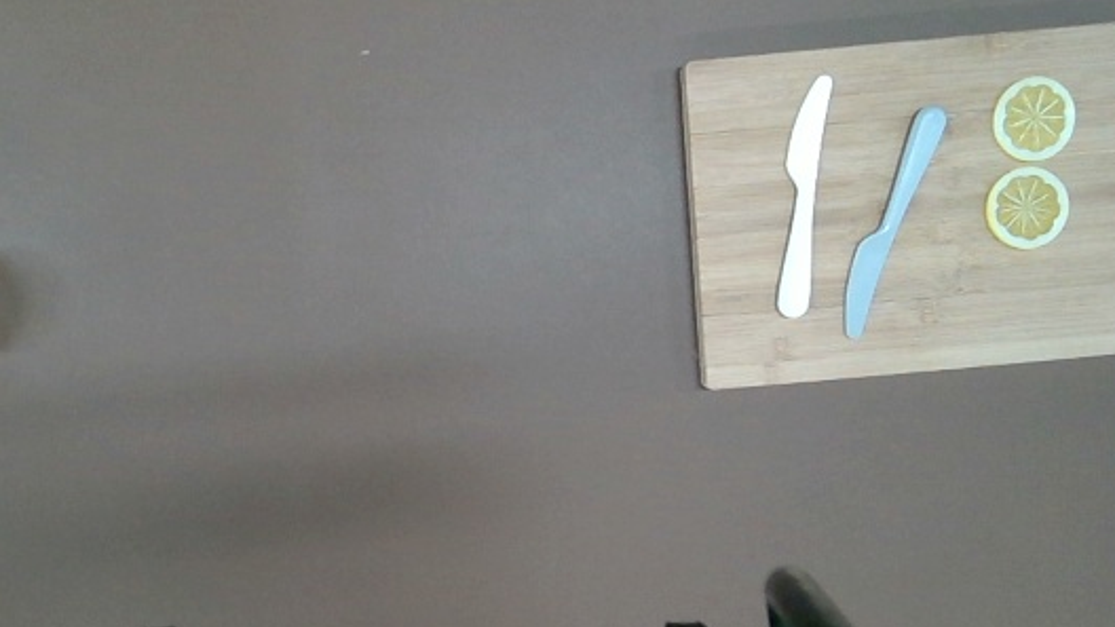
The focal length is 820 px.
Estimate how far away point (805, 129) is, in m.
0.580
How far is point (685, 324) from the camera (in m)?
0.610
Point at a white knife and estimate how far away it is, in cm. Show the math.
Location: (805, 136)
Edge pixels: (788, 317), (813, 82)
Size in pixels = √((813 − 788)² + (317 − 82)²) = 236 px
Physical size ≈ 16.8 cm
Distance = focal length × physical size / size in pixels = 820 × 16.8 / 236 = 58.4 cm
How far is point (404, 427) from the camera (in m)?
0.620
